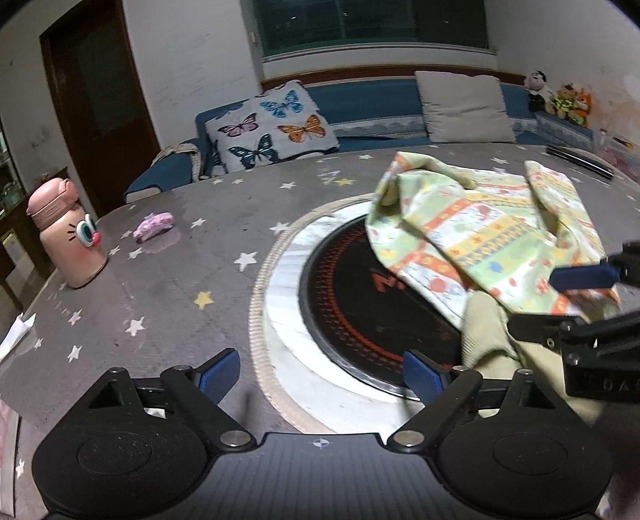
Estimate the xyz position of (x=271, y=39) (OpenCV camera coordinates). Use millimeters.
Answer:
(-423, -2003, 1827)

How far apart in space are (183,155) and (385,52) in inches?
68.50

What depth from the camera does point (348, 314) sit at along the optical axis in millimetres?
226

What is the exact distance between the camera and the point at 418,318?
0.694ft

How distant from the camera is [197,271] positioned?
29.3cm

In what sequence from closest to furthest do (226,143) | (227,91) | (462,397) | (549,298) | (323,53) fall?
(462,397)
(549,298)
(226,143)
(227,91)
(323,53)

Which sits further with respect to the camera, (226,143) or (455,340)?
(226,143)

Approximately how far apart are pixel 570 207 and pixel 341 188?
0.302 m

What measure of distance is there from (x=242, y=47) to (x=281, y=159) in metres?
0.903

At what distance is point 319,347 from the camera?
20.6 cm

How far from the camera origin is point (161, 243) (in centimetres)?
35.9

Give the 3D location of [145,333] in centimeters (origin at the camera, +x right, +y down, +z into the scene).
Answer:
(-16.2, 4.7, 23.5)

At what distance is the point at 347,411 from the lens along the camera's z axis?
165 mm

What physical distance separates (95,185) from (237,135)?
1562 mm

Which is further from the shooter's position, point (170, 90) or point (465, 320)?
point (170, 90)

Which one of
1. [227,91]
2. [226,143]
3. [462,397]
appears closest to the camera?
[462,397]

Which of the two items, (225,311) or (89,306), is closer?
(225,311)

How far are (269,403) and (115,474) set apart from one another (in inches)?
5.50

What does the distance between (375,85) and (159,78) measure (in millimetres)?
1400

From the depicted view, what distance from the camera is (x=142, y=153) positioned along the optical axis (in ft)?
5.943

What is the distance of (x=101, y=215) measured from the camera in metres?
2.020

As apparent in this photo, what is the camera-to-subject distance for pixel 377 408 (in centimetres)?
16.4

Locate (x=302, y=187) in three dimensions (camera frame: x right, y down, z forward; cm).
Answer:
(-2.9, -13.2, 40.5)
